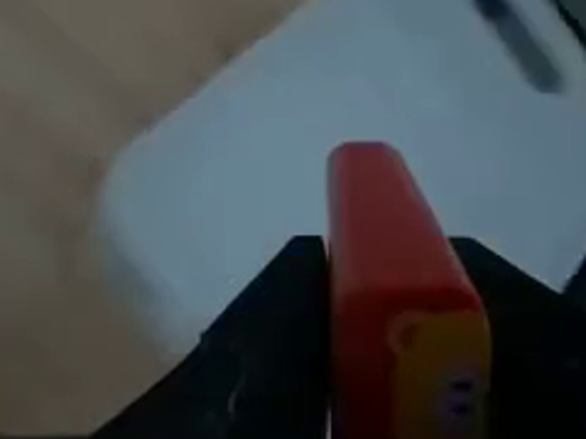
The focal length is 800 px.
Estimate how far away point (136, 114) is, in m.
0.31
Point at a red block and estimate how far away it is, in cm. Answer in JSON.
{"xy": [393, 297], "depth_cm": 7.6}
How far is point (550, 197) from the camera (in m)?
0.32
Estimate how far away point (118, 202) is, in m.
0.22
